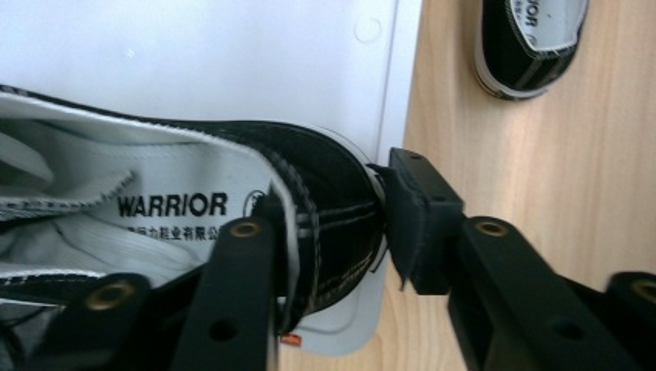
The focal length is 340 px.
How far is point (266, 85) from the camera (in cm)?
15.2
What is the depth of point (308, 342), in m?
0.144
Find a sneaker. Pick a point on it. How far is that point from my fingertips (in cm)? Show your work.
Where the fingertips would meet: at (358, 204), depth ≈ 11.2 cm
Sneaker: at (509, 40), depth ≈ 22.5 cm
Forward = object depth − fingertip depth = 22.5 − 11.2 = 11.3 cm
Right of the fingertips ≈ 11.3 cm
Down from the fingertips ≈ -10.4 cm
Distance = √(forward² + right² + down²) = √(11.3² + 11.3² + (-10.4)²) = 19.1 cm
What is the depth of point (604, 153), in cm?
26.9
